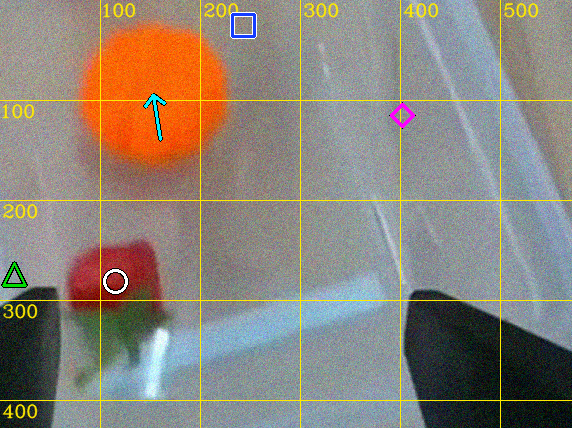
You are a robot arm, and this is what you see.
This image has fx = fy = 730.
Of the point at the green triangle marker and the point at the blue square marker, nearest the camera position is the point at the green triangle marker.
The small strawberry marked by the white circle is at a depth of 22.2 centimetres.
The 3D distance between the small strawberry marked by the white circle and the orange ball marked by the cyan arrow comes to 6.2 centimetres.
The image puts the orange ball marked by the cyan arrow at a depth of 23.4 centimetres.
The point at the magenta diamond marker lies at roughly 30.9 centimetres from the camera.
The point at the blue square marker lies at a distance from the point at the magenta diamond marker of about 7.5 centimetres.
